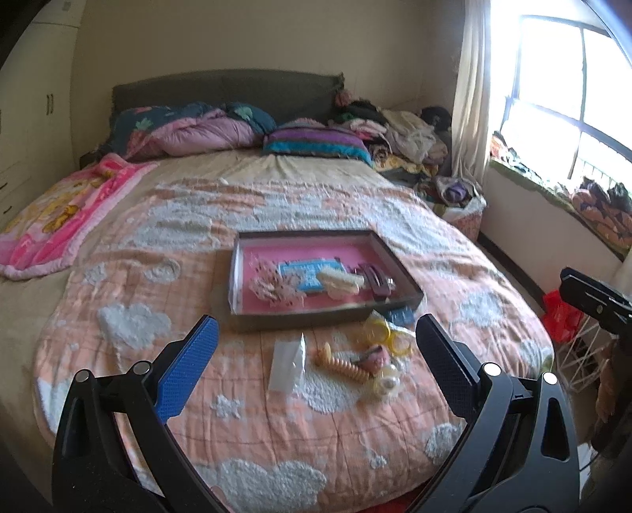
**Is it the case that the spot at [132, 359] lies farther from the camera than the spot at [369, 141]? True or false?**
False.

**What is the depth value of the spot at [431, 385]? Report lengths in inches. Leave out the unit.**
10.8

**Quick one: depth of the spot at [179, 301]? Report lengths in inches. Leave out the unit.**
13.4

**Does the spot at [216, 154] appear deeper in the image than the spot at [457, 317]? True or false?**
True.

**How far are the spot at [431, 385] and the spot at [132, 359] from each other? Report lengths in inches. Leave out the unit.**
16.2

